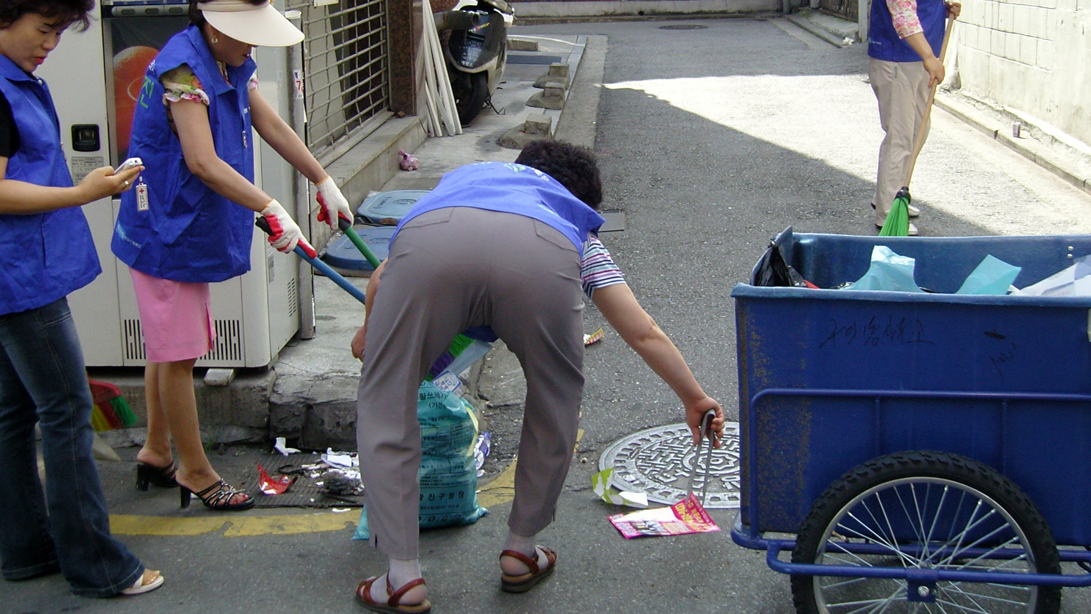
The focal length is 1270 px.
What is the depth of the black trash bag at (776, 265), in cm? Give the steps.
Endpoints: (751, 283), (814, 284)
Actual size ≈ 17.6 cm
Apparent size = √((814 - 751)² + (284 - 283)²) = 63 px
Depth = focal length × actual size / apparent size = 1270 × 17.6 / 63 = 354.8 cm
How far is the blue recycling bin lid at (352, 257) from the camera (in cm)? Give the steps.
Endpoints: (323, 251), (388, 251)
Actual size ≈ 33.0 cm
Apparent size = 388 - 323 = 65 px
Depth = focal length × actual size / apparent size = 1270 × 33.0 / 65 = 644.8 cm
